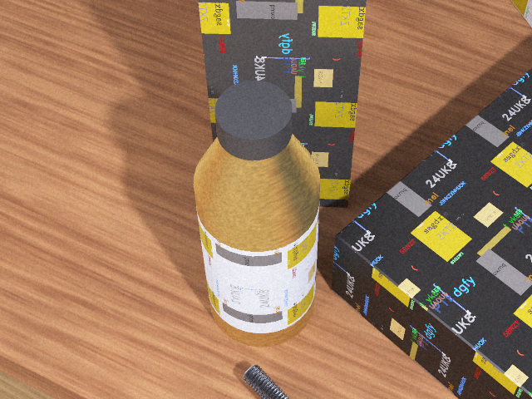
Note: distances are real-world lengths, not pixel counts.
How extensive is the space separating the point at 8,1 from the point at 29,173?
14.6 centimetres

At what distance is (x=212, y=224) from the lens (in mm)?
394

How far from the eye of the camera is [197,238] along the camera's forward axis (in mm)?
508

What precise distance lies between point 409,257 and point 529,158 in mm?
86

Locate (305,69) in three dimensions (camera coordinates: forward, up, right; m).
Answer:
(0.430, 0.059, 0.018)

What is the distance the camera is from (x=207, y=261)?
431 millimetres

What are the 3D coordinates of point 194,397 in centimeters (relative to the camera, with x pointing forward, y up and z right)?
(45.6, -9.6, -3.5)

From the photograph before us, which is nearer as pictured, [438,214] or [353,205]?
[438,214]

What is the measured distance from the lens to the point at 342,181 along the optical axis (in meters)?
0.498

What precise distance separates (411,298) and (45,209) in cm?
21.4

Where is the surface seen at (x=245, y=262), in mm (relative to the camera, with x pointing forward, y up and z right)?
(405, -27, -9)

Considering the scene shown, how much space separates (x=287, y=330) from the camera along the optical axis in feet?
1.517

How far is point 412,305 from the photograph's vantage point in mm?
429

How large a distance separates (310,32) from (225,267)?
0.109 meters

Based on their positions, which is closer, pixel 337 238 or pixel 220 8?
pixel 220 8

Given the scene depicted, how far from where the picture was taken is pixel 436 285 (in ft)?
1.405

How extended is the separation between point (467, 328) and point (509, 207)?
0.071m

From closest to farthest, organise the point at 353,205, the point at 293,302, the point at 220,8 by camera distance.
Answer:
the point at 220,8, the point at 293,302, the point at 353,205

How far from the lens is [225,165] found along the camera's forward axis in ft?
1.232

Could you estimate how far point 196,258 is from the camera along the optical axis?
0.501m

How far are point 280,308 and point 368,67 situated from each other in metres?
0.198

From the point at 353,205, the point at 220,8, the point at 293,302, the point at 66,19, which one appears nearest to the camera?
the point at 220,8

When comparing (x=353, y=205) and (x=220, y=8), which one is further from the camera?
(x=353, y=205)
